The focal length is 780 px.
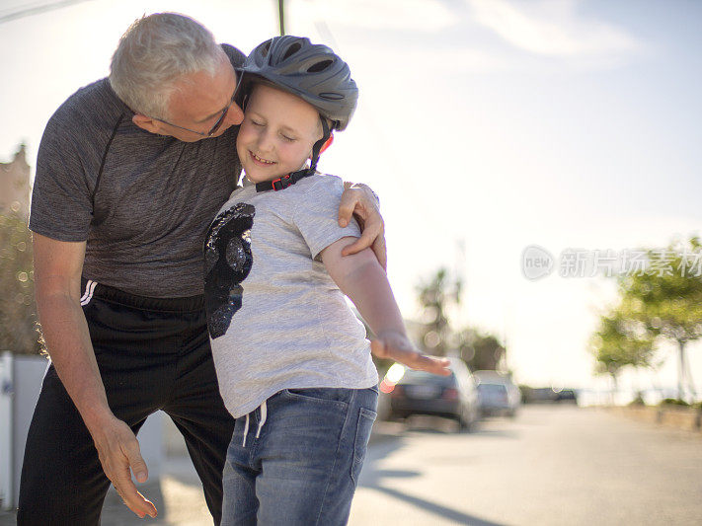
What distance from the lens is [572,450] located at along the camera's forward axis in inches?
468

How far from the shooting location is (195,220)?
2.52 meters

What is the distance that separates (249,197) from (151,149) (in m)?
0.39

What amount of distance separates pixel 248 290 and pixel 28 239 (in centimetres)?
704

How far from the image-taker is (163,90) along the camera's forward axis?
217 cm

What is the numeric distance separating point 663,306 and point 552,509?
16054 mm

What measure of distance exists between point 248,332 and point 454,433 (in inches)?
610

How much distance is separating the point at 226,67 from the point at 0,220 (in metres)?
7.08

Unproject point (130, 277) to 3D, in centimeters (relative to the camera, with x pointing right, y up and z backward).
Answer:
(-71, -5, -249)

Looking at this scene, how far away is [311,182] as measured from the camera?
2.17 m

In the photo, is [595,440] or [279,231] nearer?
[279,231]

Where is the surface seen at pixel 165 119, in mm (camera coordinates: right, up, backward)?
(-540, 417, -2257)

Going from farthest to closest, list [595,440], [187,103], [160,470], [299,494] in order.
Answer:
[595,440], [160,470], [187,103], [299,494]

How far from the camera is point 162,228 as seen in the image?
247cm

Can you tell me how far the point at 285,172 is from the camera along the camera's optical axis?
227 centimetres

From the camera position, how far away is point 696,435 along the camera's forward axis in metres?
14.9

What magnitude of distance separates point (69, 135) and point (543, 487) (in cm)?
635

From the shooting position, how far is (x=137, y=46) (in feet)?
7.14

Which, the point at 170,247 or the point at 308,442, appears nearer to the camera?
the point at 308,442

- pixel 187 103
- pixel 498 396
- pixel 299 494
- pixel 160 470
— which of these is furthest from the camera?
pixel 498 396

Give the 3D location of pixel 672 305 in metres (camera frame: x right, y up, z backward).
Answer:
(8.24, -1.09, -19.91)

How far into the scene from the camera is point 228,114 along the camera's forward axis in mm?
2264

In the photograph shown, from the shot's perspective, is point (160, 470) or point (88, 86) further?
point (160, 470)
